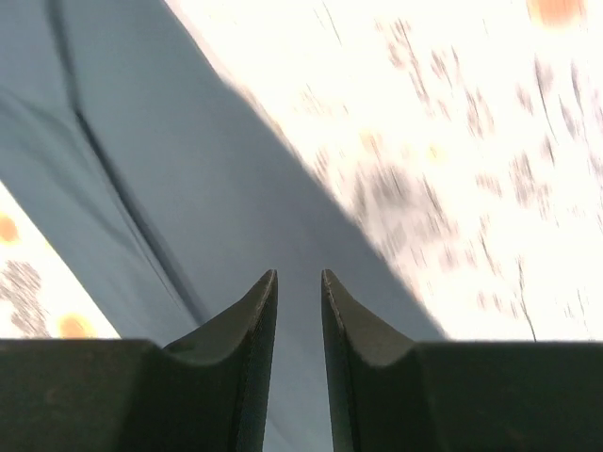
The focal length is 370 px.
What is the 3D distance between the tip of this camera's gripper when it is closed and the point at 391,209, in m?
0.12

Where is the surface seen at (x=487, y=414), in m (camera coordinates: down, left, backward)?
(0.015, -0.015, -0.030)

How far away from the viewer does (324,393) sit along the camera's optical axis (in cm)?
27.5

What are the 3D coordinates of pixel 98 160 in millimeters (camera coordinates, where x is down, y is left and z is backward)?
(-54, 158, -286)

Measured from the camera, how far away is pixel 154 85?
0.27 meters

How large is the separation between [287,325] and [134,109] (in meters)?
0.20

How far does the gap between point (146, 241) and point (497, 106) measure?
26.1 cm

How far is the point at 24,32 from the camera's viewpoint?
282 millimetres

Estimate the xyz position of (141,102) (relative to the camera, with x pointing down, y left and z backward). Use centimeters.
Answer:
(-9.4, 11.7, -27.0)

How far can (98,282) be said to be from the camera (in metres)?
0.30

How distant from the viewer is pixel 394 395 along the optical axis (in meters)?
0.05

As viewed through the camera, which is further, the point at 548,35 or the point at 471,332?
the point at 471,332

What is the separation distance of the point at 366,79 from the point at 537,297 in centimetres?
17.4

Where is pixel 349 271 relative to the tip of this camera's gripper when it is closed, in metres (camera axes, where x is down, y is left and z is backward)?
(0.009, -0.034, -0.106)

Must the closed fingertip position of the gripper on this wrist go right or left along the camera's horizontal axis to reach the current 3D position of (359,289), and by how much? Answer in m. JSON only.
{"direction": "right", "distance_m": 0.041}

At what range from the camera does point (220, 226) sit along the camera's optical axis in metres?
0.27

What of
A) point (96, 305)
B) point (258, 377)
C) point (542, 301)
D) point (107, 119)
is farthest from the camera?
point (96, 305)

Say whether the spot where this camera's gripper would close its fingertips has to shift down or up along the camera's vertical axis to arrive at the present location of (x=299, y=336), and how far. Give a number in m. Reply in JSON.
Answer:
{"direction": "down", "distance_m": 0.059}

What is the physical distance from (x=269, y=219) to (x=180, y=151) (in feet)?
0.27

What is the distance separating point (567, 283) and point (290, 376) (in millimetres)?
196

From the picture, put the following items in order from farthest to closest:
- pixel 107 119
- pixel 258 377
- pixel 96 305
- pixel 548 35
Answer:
pixel 96 305 → pixel 107 119 → pixel 548 35 → pixel 258 377

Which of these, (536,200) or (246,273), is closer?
(536,200)

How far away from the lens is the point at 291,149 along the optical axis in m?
0.25

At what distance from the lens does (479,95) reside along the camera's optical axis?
0.22 metres

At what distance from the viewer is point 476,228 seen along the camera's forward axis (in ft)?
0.76

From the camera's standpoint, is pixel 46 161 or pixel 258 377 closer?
pixel 258 377

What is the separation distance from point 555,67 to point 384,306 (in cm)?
17.6
